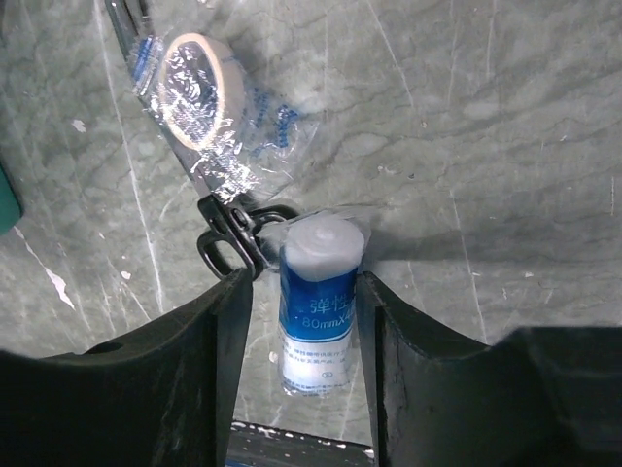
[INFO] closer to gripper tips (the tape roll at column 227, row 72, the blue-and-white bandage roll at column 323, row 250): the blue-and-white bandage roll
